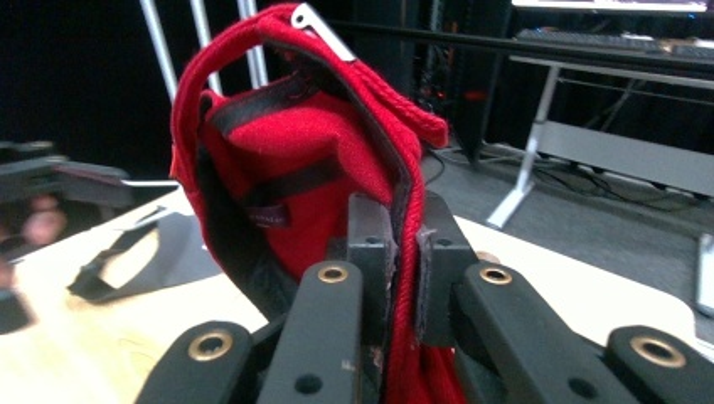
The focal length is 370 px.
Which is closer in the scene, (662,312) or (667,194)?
(662,312)

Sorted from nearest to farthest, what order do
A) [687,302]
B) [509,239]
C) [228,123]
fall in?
[228,123], [509,239], [687,302]

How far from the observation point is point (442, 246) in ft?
0.251

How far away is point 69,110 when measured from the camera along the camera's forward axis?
103.4 cm

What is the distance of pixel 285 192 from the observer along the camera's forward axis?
0.145 meters

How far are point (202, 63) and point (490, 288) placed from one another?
0.292 feet

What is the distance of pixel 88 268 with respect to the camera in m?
0.500

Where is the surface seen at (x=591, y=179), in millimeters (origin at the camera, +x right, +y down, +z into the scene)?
(1259, -119, 1944)

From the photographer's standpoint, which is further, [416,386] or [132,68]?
[132,68]

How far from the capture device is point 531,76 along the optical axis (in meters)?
1.917

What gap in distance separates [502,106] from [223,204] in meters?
2.206

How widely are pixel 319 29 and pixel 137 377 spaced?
0.435 meters

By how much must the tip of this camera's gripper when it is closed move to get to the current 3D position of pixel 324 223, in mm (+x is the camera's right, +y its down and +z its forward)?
(-22, 2, 36)

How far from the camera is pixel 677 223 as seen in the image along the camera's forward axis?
1.642 meters

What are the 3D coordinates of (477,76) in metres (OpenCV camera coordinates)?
(0.592, -0.612, 1.786)

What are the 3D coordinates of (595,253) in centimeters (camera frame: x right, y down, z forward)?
(96.4, 20.9, 146.7)

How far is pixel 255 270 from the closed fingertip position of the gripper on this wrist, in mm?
77

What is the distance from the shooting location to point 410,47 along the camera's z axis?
1570 millimetres

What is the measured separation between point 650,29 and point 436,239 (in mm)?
1774

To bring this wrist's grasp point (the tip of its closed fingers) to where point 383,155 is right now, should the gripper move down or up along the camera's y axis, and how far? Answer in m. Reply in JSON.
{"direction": "up", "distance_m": 0.019}

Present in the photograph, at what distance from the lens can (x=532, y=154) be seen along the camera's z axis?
5.485 feet

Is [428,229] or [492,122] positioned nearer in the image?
[428,229]

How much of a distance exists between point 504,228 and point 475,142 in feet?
1.582

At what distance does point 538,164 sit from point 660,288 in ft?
3.025

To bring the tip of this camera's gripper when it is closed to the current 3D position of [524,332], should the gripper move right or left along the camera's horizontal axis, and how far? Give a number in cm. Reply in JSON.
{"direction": "right", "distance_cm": 1.7}

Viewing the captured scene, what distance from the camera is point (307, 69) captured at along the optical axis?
0.107 m

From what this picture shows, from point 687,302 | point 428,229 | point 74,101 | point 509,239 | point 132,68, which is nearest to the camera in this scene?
point 428,229
